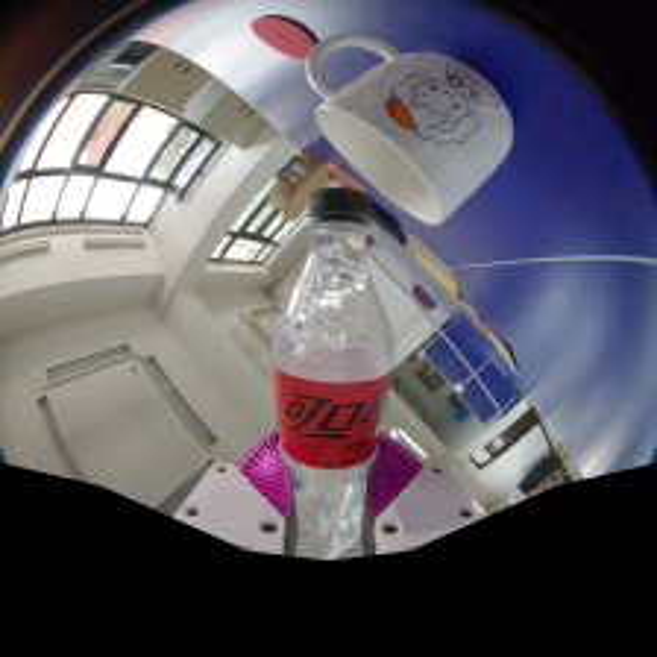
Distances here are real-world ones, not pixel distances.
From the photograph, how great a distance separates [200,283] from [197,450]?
304.9 centimetres

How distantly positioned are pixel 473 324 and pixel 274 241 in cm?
563.1

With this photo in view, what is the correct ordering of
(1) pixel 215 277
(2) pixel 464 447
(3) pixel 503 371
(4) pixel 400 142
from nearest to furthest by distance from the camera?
1. (4) pixel 400 142
2. (3) pixel 503 371
3. (1) pixel 215 277
4. (2) pixel 464 447

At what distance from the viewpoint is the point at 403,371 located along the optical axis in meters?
8.880

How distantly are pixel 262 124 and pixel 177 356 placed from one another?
3.376 metres

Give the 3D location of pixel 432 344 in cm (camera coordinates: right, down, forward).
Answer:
(255.1, 41.6, 596.7)

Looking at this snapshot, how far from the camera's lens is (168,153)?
102.46 inches

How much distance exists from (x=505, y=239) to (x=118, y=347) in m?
3.092

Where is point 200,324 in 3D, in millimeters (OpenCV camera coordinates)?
(-1807, -51, 3309)

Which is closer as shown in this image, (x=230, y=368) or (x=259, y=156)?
(x=259, y=156)

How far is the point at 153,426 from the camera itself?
224.8 centimetres

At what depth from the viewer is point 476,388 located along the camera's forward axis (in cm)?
597.1

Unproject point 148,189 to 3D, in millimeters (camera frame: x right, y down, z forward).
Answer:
(-2897, -2217, 2832)

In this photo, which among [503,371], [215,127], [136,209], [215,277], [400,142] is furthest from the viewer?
[215,277]

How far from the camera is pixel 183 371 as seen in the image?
316.4 cm

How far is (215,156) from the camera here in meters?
2.838

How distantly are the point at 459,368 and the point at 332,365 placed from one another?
6.799 metres

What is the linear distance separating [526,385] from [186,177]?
15.027 feet

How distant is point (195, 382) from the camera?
3.198m

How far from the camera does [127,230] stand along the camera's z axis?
297.8 cm

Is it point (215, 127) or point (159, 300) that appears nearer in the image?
point (215, 127)

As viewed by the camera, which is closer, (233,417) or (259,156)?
(259,156)

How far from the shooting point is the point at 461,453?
6427 mm
